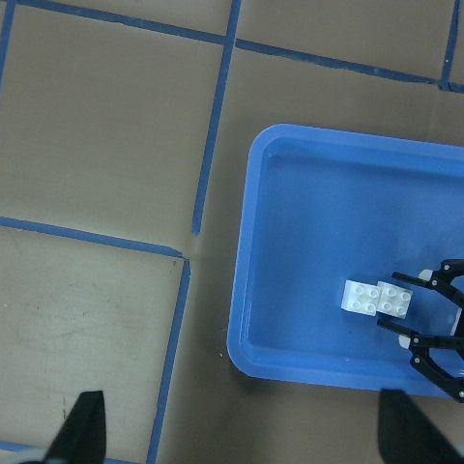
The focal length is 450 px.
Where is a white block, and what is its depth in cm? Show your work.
Location: (360, 299)
Opposite edges: (343, 294), (378, 301)
Apparent span = sqrt((378 - 343)**2 + (301 - 294)**2) = 36 px
True span ~ 3.7 cm
Depth = focal length * true span / apparent span = 450 * 3.7 / 36 = 46.2 cm
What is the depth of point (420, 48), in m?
0.502
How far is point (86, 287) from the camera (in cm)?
48.7
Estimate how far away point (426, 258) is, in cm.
50.0
